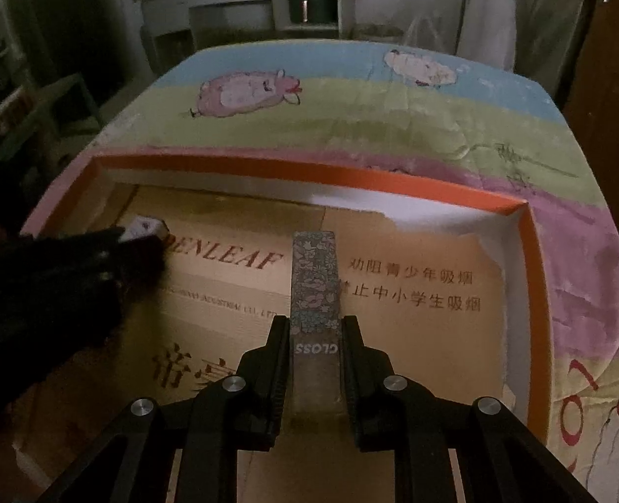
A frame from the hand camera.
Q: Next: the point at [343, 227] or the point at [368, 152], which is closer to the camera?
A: The point at [343, 227]
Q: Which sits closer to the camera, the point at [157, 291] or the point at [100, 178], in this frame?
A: The point at [157, 291]
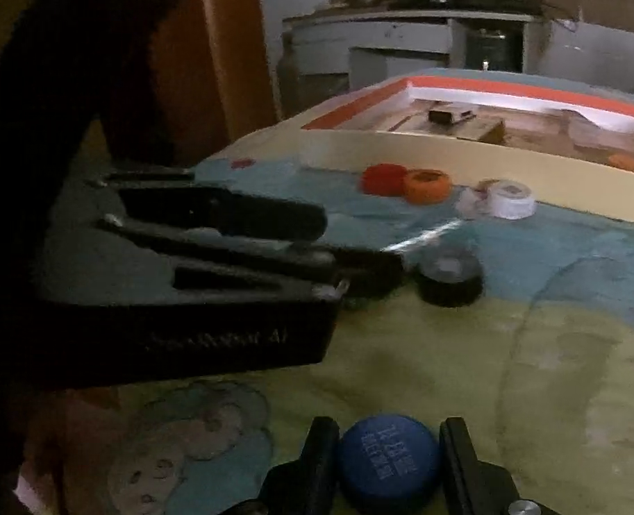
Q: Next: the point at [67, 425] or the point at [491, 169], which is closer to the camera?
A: The point at [67, 425]
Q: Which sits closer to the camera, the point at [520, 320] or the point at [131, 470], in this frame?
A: The point at [131, 470]
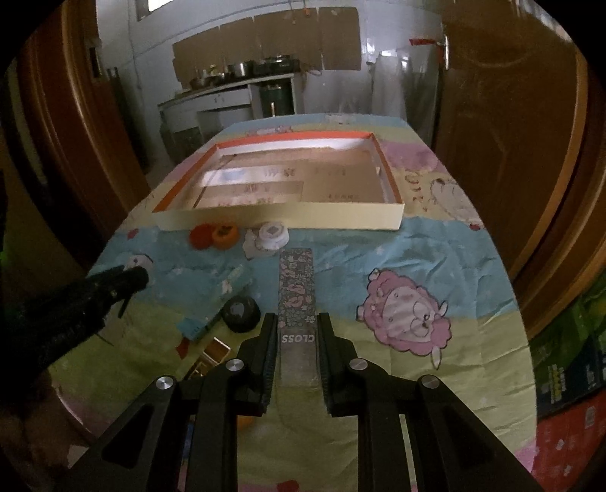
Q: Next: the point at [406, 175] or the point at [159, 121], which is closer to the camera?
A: The point at [406, 175]
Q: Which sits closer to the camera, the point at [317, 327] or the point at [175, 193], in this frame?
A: The point at [317, 327]
